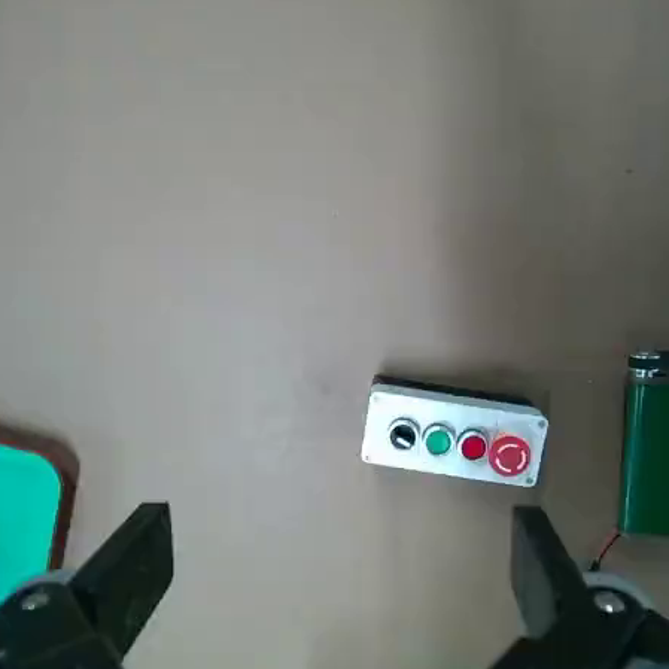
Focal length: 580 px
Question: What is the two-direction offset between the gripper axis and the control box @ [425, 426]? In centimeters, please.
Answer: 4.8 cm right; 9.2 cm down.

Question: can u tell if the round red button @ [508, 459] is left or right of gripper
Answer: Right.

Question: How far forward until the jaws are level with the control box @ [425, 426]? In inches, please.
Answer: About 15.0 in.

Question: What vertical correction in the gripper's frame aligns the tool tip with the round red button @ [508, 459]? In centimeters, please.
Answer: 11.7 cm down.

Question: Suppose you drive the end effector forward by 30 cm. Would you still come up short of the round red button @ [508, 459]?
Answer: Yes.

